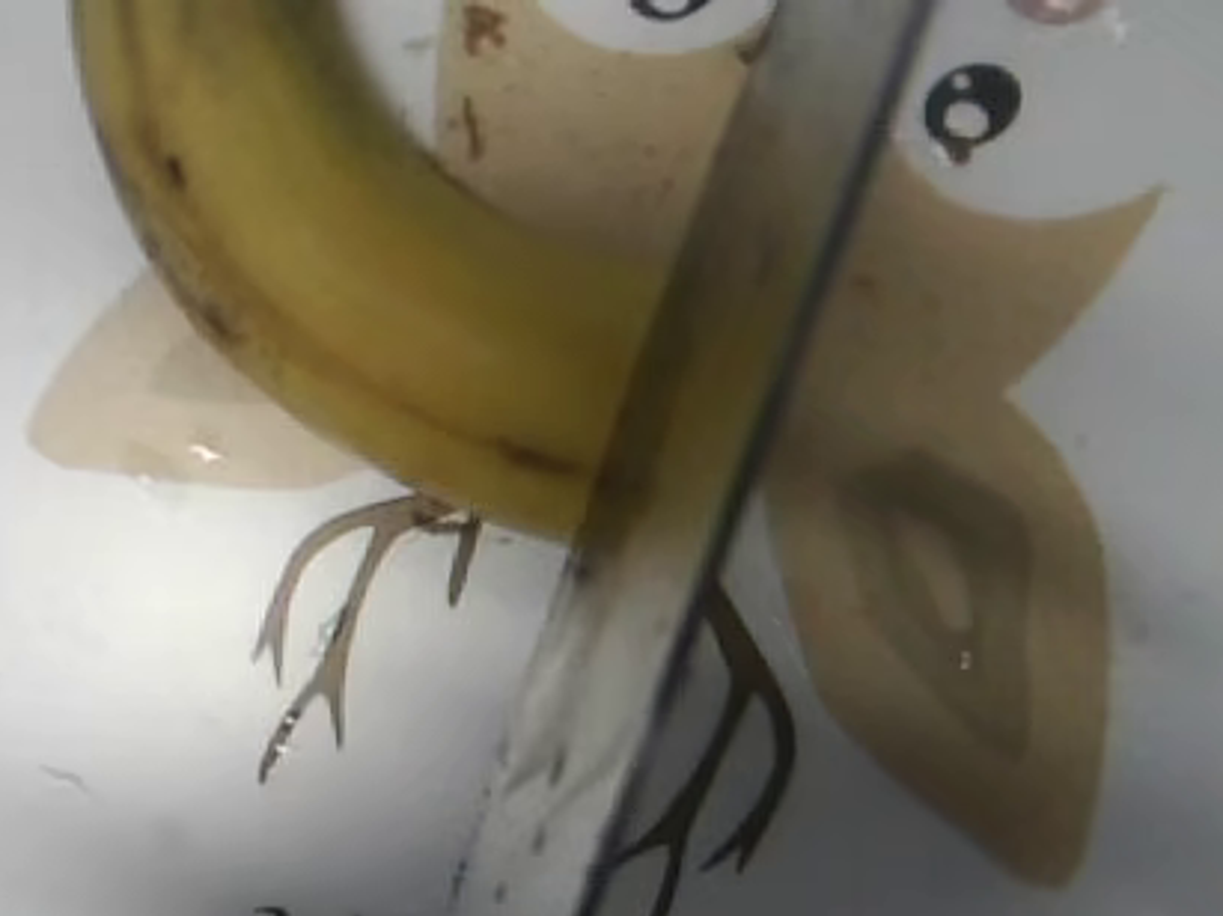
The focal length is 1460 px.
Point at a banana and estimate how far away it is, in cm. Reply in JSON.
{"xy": [459, 343], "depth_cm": 15.1}
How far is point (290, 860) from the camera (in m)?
0.19
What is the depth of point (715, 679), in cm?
18.3
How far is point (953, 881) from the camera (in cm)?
18.5
